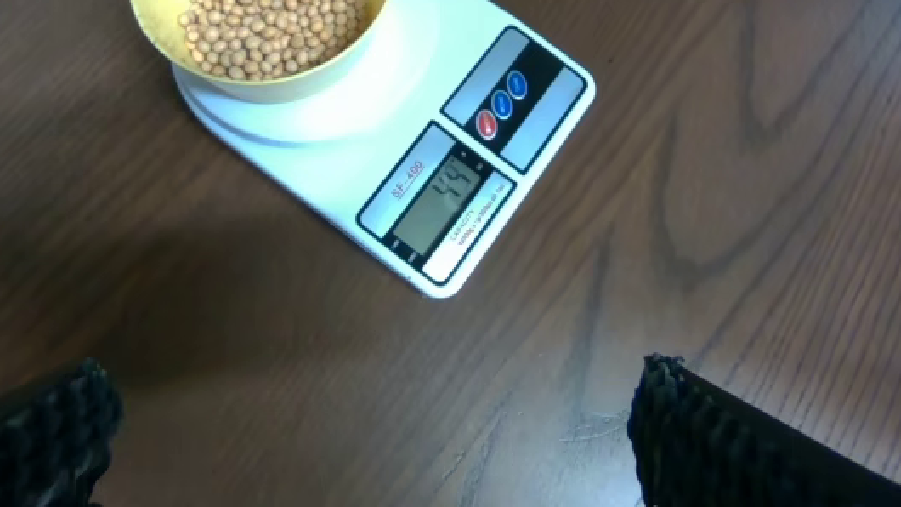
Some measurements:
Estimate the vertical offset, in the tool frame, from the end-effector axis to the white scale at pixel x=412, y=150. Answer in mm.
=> It's 29mm down in the gripper's frame.
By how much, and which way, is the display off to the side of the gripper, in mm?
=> 38mm right, more or less.
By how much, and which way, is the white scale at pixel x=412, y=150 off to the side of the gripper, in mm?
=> Probably 17mm right.
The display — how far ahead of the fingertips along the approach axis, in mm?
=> About 186mm, forward only.
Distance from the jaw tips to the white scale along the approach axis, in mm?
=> Around 194mm to go.
